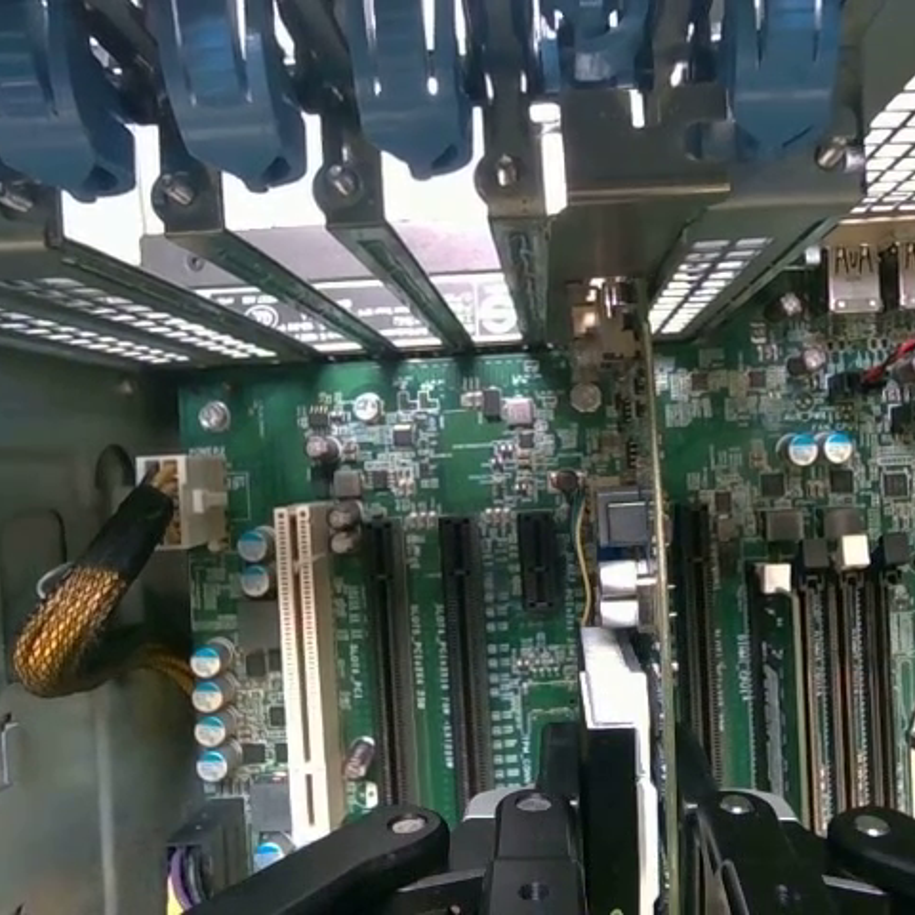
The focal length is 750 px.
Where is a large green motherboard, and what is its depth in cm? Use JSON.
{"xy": [450, 460], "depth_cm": 20.4}
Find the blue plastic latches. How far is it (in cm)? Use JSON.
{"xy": [412, 79], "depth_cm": 7.9}
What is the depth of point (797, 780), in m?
0.202
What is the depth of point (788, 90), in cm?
8.1
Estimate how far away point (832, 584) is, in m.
0.200
